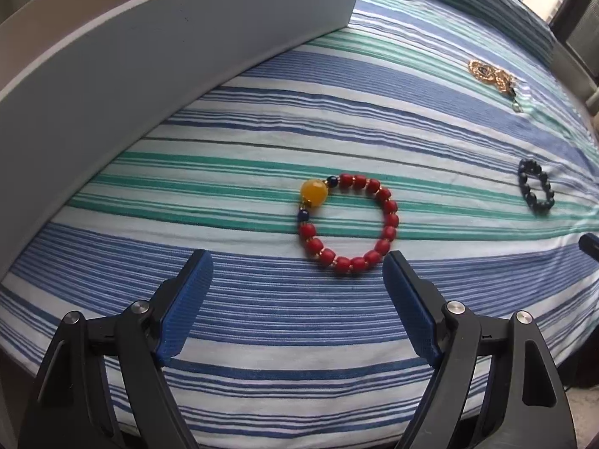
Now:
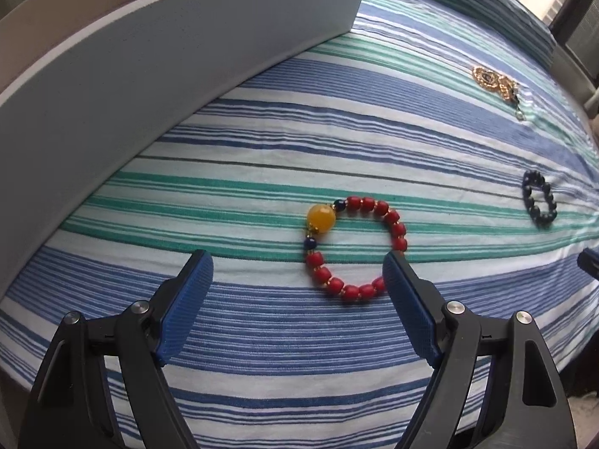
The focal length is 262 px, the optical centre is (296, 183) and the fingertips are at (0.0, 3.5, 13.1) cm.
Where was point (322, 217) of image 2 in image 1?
[315, 191]
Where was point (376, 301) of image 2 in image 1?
[368, 275]
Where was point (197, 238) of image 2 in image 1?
[196, 211]
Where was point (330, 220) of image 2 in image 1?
[322, 195]
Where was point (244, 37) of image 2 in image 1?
[244, 29]
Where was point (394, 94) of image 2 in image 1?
[388, 83]
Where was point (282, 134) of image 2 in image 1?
[279, 117]
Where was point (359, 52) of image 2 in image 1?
[355, 45]
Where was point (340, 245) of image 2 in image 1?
[332, 219]
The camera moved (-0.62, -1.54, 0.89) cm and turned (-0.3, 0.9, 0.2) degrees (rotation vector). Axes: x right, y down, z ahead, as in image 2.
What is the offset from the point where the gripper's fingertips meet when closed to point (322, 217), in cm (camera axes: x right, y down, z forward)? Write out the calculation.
In image 1: (315, 191)
Lens distortion: small
Corrected for the turn = (315, 191) rotated by (0.3, -0.9, -0.2) degrees = (311, 190)
Disparity in y = 190 - 217 = -27 px
Pixels from centre = 190 - 183 = 7 px
Depth = (focal length × move down - pixels from centre × move ahead) / disparity = (262 × (-1.54) - 7 × 0.89) / (-27) = (-403.48 - 6.23) / (-27) = -409.71 / (-27) = 15.2 cm
Right of the camera = (x - centre x) × depth / focal length = (322 - 296) × 15.2 / 262 = 1.5 cm
Down from the camera = (y - centre y) × depth / focal length = (217 - 183) × 15.2 / 262 = 2.0 cm
Offset = (right, down, depth) - fingertips = (1.5, 2.0, 15.2) - (0.0, 3.5, 13.1) = (1.5, -1.5, 2.1) cm
Between the fingers? no
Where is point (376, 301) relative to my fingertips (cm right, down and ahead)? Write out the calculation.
In image 1: (368, 275)
Lens distortion: too large to triangulate
Estimated depth ≈ 13.7 cm
Right of the camera ≈ 4.7 cm
Down from the camera ≈ 6.9 cm
Offset = (right, down, depth) - fingertips = (4.7, 6.9, 13.7) - (0.0, 3.5, 13.1) = (4.7, 3.4, 0.6) cm
Between the fingers? no
